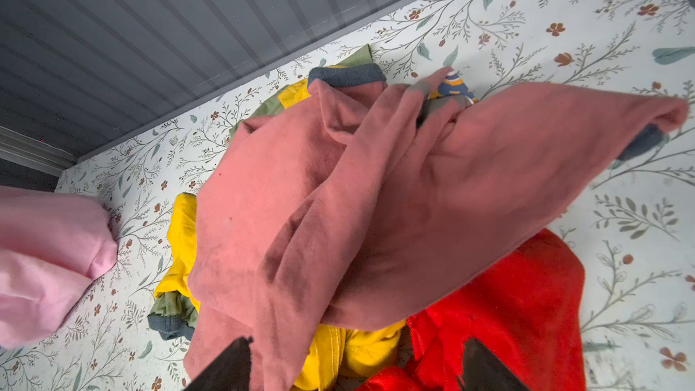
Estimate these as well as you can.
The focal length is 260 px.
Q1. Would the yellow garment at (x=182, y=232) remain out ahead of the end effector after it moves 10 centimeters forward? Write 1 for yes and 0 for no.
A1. 1

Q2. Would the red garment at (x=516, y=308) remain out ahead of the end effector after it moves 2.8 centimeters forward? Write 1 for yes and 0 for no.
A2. 1

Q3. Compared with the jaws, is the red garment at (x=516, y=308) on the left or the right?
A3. right

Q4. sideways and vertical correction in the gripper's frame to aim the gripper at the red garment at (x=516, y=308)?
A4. 10.3 centimeters right, 4.4 centimeters down

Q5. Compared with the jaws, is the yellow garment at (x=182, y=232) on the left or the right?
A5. left

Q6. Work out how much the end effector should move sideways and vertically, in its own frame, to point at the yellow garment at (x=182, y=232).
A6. 22.0 centimeters left, 9.3 centimeters down

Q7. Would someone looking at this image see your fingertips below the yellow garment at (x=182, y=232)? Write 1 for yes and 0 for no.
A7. 1

